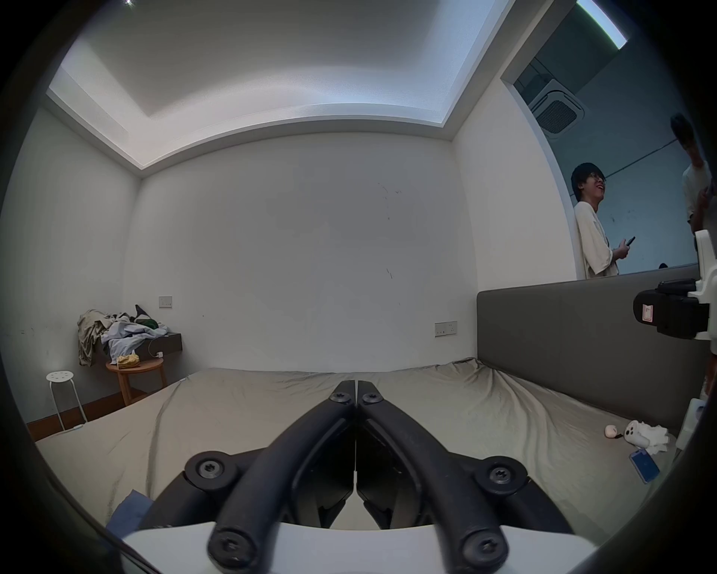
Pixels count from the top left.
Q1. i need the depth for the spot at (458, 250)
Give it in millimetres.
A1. 1433 millimetres

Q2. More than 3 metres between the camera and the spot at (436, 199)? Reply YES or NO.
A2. NO

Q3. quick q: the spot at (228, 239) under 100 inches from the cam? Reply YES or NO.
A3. YES

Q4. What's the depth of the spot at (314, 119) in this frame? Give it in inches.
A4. 51.4 inches

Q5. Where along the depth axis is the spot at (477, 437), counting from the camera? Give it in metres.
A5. 0.519 metres

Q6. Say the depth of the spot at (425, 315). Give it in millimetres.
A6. 1384 millimetres

